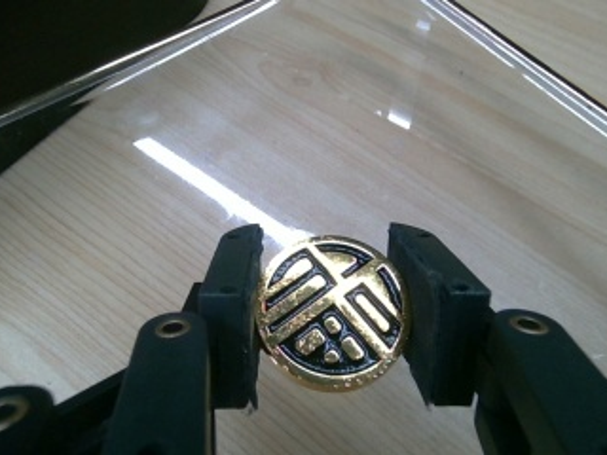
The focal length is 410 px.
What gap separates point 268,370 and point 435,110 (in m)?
0.14

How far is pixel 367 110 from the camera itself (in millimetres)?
194

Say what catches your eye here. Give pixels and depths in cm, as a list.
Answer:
- round gold-and-black knob [331, 313]: 8.2 cm

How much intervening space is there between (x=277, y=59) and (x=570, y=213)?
15.0cm

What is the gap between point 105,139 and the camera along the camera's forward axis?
18.2cm

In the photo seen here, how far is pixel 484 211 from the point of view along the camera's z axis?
6.88 inches

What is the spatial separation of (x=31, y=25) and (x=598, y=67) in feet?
0.84

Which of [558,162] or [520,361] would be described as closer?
[520,361]

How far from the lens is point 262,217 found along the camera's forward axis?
0.556 ft

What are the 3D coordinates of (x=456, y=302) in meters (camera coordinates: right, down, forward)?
(0.026, 0.013, 0.072)

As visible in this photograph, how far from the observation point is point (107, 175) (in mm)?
174

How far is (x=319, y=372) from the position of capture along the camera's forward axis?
0.08 metres

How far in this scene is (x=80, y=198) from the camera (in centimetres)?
16.9

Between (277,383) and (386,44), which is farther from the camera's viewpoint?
(386,44)

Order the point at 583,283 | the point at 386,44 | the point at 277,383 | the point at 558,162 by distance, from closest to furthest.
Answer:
the point at 277,383 < the point at 583,283 < the point at 558,162 < the point at 386,44

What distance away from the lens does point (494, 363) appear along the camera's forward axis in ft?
0.22

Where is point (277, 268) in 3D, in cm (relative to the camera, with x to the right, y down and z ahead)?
(-0.5, 0.9, 8.6)

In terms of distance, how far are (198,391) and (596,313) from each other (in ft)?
0.54
